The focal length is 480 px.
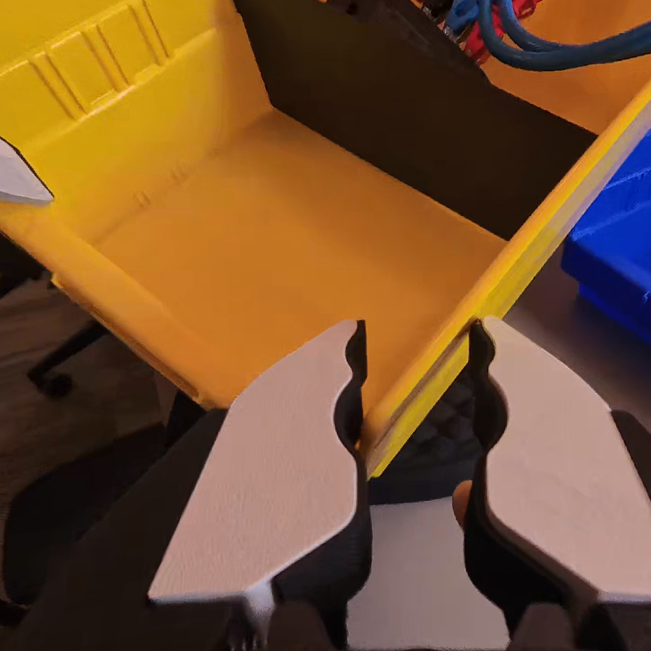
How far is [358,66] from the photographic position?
0.223 m

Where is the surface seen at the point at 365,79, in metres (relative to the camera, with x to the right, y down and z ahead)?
(0.022, -0.109, 0.224)

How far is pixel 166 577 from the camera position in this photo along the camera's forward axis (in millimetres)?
68

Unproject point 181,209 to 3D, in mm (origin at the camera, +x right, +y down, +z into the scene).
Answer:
(-67, -57, 269)

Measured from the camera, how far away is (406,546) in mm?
219

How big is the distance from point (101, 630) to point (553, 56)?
19.2 cm

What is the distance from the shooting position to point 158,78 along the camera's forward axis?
0.251m

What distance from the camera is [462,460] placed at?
0.739 feet

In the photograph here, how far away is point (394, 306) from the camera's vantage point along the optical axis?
0.726 feet

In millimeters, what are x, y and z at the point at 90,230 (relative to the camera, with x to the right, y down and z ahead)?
(-106, -44, 262)

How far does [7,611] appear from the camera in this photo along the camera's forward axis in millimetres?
688

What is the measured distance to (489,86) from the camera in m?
0.178

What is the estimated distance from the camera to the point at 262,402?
0.099 metres
